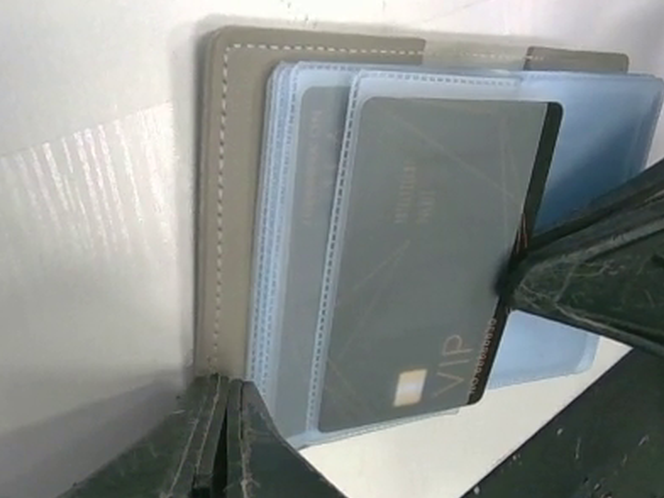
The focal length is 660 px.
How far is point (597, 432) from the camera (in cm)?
30.1
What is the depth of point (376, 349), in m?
0.17
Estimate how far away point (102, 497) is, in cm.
7.8
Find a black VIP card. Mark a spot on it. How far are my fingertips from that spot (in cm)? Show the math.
Where the fingertips would meet: at (226, 383), depth ≈ 15.0 cm
Black VIP card: at (446, 182), depth ≈ 15.4 cm
Forward = object depth − fingertip depth = 15.4 − 15.0 = 0.4 cm
Right of the fingertips ≈ 5.2 cm
Down from the fingertips ≈ -4.7 cm
Total distance = √(forward² + right² + down²) = √(0.4² + 5.2² + (-4.7)²) = 7.0 cm
